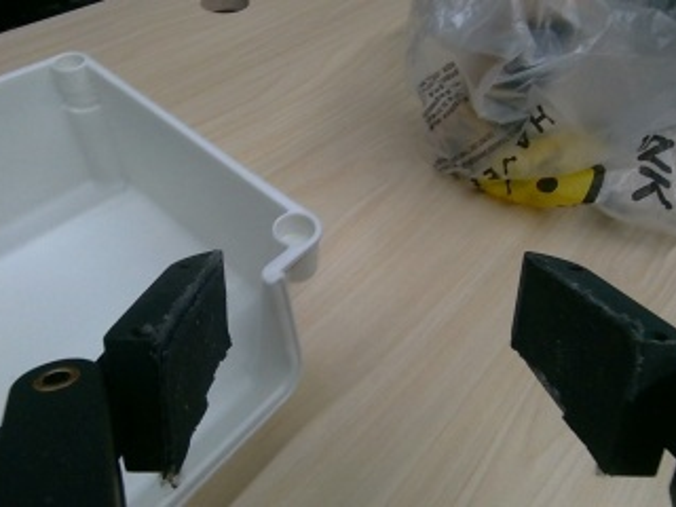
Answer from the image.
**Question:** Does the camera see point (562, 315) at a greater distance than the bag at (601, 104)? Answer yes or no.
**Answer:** no

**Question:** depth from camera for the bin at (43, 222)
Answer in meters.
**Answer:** The camera is 0.274 meters from the bin at (43, 222).

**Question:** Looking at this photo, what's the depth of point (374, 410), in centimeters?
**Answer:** The camera is 22.0 centimeters from point (374, 410).

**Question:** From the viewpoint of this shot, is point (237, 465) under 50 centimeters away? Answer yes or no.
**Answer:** yes

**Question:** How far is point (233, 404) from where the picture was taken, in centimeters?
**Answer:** It's about 21.5 centimeters away.

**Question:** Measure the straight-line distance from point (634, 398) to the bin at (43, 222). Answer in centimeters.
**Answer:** Around 30.6 centimeters.

